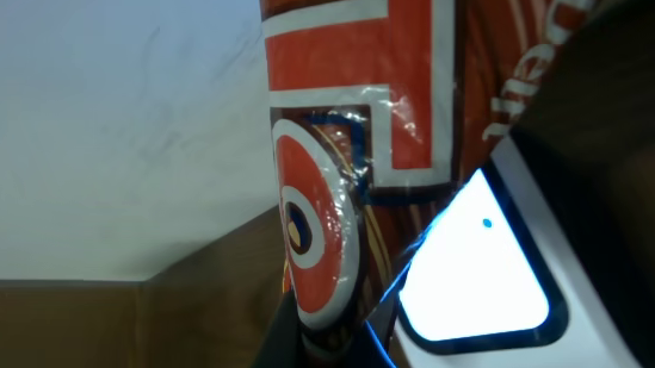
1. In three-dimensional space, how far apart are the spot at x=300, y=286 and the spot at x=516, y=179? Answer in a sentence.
That's roughly 10.4 cm.
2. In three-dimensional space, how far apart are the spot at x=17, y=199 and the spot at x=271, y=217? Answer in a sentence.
That's roughly 24.3 cm.
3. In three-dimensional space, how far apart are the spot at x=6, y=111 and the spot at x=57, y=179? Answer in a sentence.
That's roughly 10.6 cm.
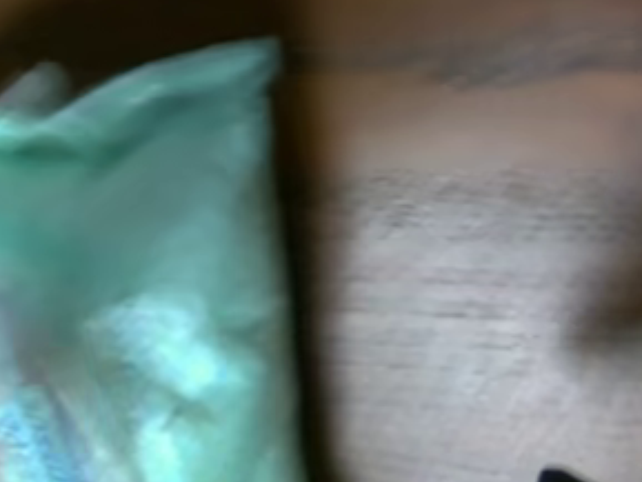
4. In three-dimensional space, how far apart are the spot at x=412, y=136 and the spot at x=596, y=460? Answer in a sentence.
That's roughly 6.0 cm.
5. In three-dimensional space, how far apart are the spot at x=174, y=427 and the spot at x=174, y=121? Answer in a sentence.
That's roughly 4.6 cm.
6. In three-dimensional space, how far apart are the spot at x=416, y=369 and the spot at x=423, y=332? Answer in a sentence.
That's roughly 0.8 cm.
